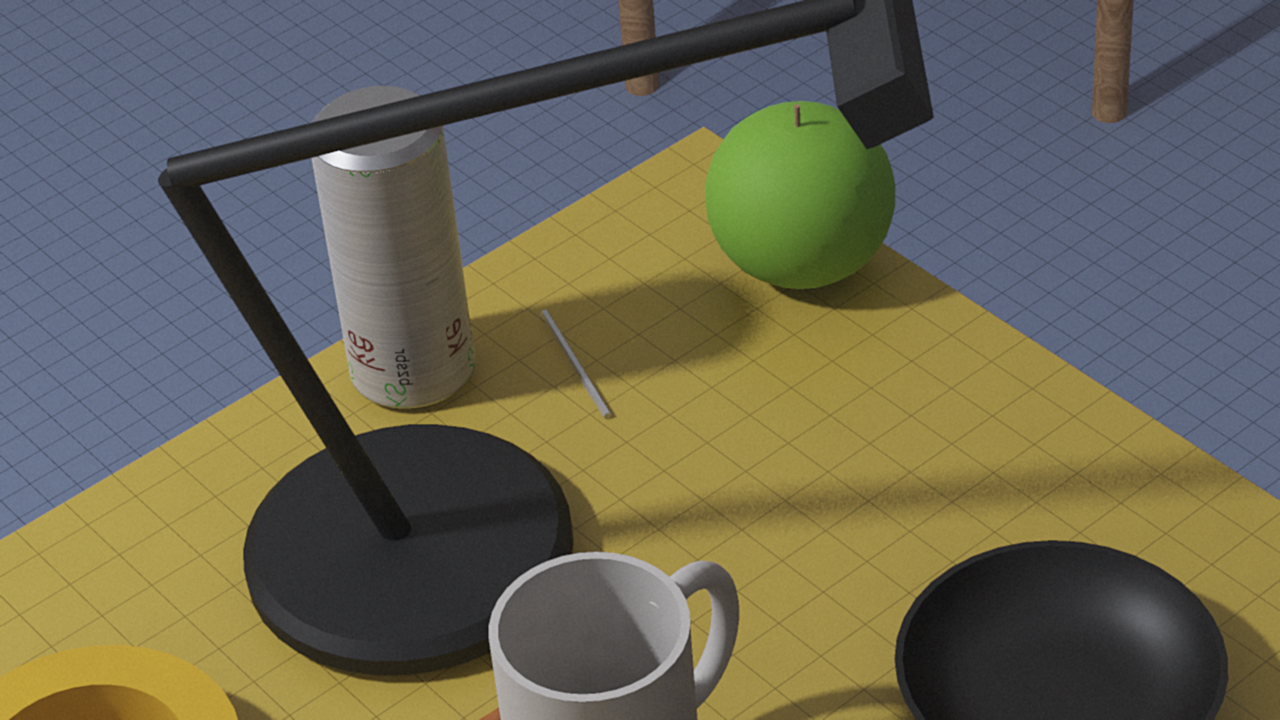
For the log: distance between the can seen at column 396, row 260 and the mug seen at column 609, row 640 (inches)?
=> 8.0 inches
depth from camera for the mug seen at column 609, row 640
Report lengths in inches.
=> 41.3 inches
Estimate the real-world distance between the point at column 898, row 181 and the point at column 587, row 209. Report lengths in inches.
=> 40.2 inches
